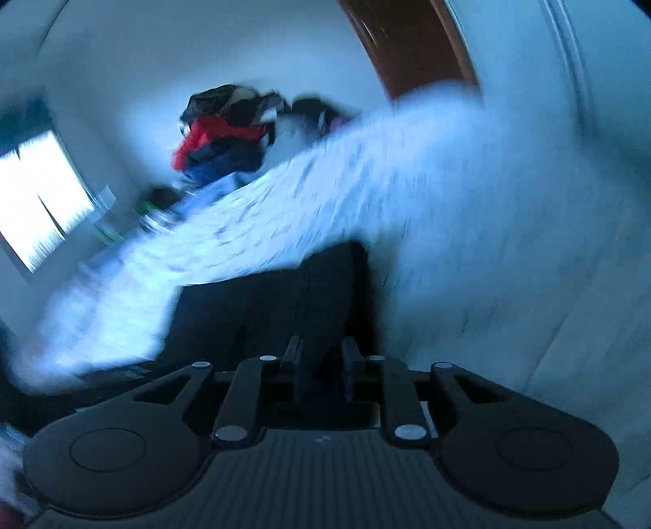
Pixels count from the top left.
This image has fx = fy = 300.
Compute the depth difference, the spot at (174,121) minus the spot at (178,50). I need it in m. Answer in JSON. Answer: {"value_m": 0.57}
Estimate depth: the spot at (353,84). I need it in m. Answer in JSON. Answer: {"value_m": 2.50}
Say which is more distant from the camera: the spot at (130,246) or the spot at (164,57). Answer in JSON. Answer: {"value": "spot at (164,57)"}
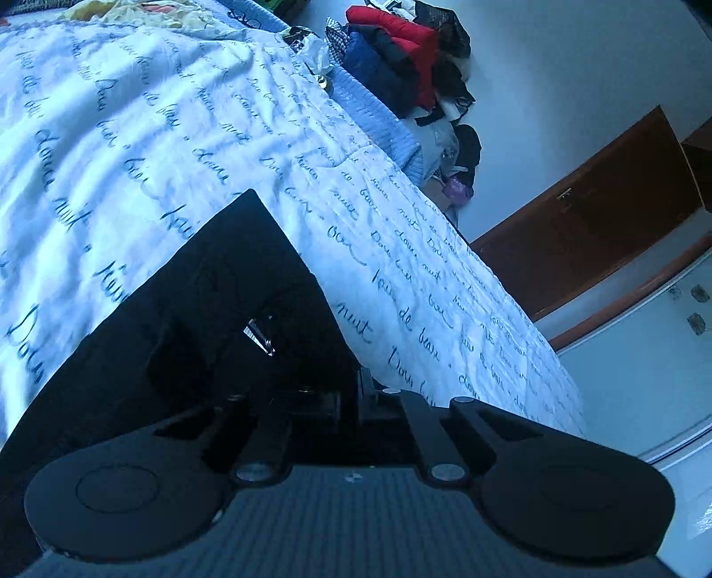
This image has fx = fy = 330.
Compute the depth difference, the spot at (582,365) minus the spot at (79,209). I need it in m. Answer in JSON. Answer: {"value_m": 1.05}
Estimate depth: the spot at (336,283). I need it in m. Answer in JSON. Answer: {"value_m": 0.30}
Say which is more distant from the camera: the spot at (306,238) or the spot at (603,193). Answer in JSON. Answer: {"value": "spot at (603,193)"}
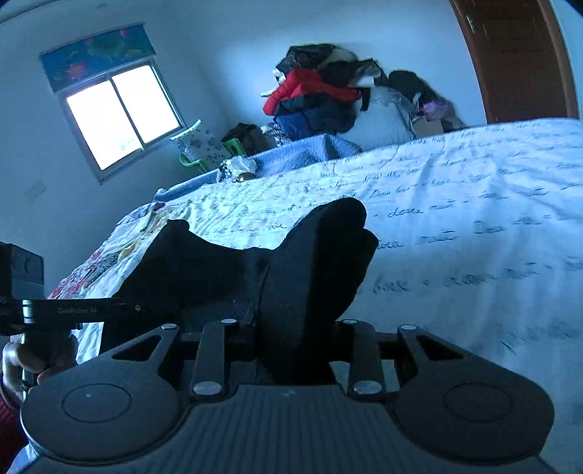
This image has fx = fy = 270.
Estimate depth: the spot at (150,147). I need it in m. Answer in JSON. Answer: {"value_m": 2.72}
Say which is more distant from the camera: the spot at (449,200) or the spot at (318,87). Answer in JSON. Answer: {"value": "spot at (318,87)"}
